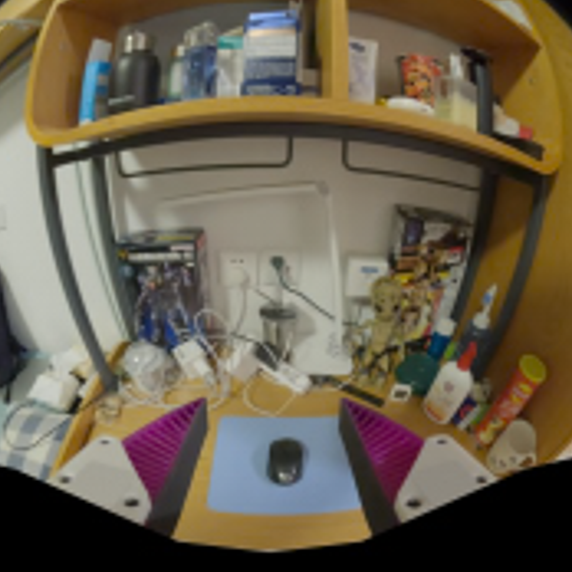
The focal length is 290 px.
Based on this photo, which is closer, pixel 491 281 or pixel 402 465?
pixel 402 465

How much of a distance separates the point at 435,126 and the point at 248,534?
62.2 cm

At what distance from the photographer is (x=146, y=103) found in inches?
10.98

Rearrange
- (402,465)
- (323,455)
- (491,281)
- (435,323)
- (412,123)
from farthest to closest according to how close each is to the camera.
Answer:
(435,323)
(491,281)
(323,455)
(412,123)
(402,465)

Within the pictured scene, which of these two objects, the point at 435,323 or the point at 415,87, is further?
the point at 435,323

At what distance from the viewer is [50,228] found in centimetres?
35.5

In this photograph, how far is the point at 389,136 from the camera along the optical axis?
1.292 ft

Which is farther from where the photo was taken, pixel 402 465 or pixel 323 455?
pixel 323 455

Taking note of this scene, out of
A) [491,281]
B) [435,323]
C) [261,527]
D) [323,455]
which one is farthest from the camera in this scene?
[435,323]

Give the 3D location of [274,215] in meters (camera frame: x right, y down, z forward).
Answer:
(-0.023, -0.150, 0.600)

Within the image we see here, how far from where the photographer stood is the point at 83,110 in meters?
0.27

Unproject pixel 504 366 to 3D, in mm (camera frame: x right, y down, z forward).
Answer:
(508, 180, 494)

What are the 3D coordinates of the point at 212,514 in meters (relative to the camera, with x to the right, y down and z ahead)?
(-0.115, 0.375, 0.346)

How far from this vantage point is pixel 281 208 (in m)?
0.59

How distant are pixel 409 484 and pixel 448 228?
1.938 feet

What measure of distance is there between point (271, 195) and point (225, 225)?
0.12 m

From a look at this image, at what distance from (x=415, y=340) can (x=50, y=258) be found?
41.34 inches

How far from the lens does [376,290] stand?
1.885 feet

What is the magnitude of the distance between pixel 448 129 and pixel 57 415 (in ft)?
3.17

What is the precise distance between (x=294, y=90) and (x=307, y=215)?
34.1cm

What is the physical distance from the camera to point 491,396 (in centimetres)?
52.0

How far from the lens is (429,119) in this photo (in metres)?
0.26

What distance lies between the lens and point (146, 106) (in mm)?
281
